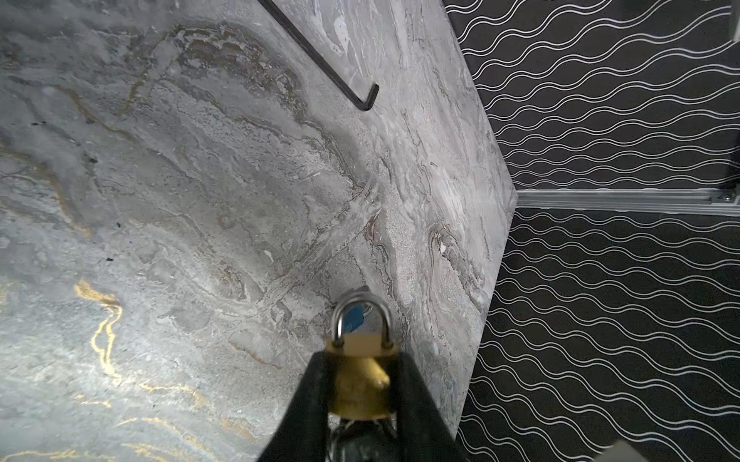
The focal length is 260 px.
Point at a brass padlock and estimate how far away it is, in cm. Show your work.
Pixel: (366, 353)
Endpoints: (332, 356), (397, 356)
Apparent size = 397 − 332 = 65 px
Real size ≈ 2.1 cm
Distance from the camera = focal length × real size / apparent size = 260 × 2.1 / 65 = 8.4 cm
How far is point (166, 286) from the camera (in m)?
0.201
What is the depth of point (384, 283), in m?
0.374
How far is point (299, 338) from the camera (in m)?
0.284
